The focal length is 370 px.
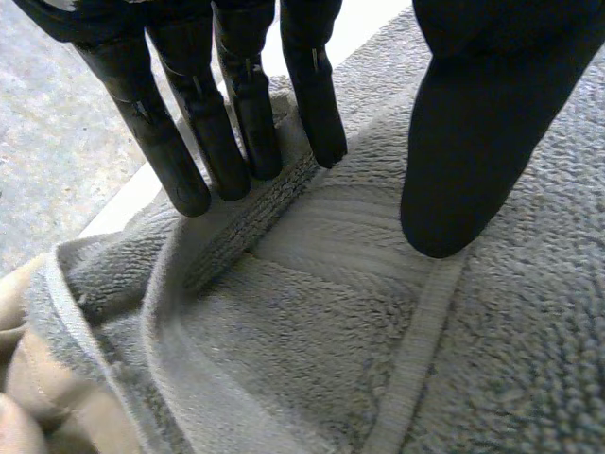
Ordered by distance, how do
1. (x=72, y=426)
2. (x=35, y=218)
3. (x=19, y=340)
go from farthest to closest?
(x=35, y=218) → (x=19, y=340) → (x=72, y=426)

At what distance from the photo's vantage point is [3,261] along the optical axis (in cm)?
46.3

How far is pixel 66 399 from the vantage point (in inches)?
6.75

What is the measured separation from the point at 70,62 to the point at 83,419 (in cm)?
49.4

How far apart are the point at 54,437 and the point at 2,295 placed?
111 millimetres

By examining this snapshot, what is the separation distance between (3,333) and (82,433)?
8.0cm

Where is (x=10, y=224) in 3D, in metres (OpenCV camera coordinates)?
(-0.370, -0.007, 0.464)

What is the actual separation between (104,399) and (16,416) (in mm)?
42

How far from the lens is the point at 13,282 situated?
0.238 meters

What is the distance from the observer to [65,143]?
1.619ft

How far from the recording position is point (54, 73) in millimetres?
478

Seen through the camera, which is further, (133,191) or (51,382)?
(133,191)

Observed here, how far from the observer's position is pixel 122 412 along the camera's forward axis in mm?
157

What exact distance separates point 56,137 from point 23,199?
0.090 m

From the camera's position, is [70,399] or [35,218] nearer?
[70,399]

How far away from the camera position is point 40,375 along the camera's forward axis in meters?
0.175

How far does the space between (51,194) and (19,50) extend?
0.178 meters

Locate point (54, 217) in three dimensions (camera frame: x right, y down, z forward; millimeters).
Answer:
(-333, -18, 493)

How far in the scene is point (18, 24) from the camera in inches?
17.80

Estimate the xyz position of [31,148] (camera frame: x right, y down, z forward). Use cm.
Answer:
(-34.8, -10.4, 47.0)

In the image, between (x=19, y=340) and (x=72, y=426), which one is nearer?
(x=72, y=426)

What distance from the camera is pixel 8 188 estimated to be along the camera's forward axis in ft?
1.506

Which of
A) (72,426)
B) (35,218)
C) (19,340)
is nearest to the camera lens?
(72,426)
